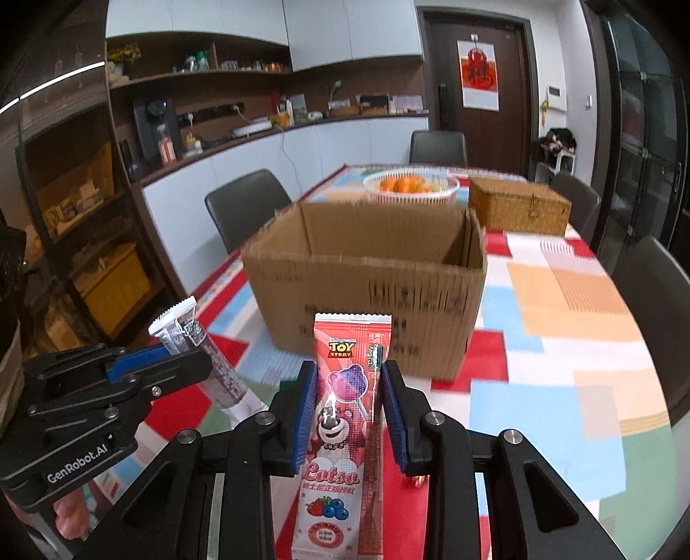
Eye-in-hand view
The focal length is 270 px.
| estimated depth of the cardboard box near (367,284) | 22.2 cm |
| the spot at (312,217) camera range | 36.4 cm |
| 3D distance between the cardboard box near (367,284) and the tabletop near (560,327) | 31.8 cm |
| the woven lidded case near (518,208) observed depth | 49.6 cm |
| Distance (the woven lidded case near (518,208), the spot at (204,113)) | 180.4 cm |
